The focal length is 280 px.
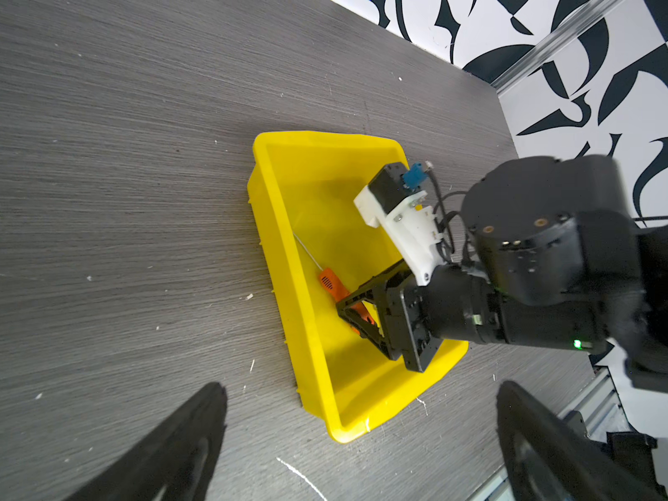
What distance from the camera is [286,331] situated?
269 mm

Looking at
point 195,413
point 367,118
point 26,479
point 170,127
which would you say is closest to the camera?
point 195,413

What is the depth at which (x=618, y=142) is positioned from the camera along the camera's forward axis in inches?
23.74

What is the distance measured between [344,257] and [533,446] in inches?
10.75

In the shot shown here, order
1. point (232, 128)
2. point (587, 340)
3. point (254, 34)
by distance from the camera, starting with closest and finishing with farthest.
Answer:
point (587, 340), point (232, 128), point (254, 34)

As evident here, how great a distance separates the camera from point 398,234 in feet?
0.716

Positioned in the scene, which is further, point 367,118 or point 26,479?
point 367,118

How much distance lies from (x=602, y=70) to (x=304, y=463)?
0.942 m

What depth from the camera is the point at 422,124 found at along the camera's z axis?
1.726 ft

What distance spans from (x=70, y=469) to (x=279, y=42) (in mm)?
457

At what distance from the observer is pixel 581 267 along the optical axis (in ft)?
0.448

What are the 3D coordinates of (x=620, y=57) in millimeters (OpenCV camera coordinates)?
(649, -409, 589)

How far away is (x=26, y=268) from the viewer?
205 mm

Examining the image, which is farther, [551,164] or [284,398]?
[284,398]

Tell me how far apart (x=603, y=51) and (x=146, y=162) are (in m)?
0.942

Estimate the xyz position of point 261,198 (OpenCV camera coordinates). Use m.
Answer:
(-0.063, -0.043, 0.250)

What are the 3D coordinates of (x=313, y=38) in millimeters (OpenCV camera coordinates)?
(-31, -306, 430)

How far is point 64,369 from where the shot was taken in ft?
0.662

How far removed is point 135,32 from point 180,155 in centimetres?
13.0

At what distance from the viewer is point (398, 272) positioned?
231 millimetres

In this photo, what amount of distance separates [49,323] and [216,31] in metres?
0.326

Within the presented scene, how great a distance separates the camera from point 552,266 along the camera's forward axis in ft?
0.440

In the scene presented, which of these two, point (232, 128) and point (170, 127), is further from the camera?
point (232, 128)
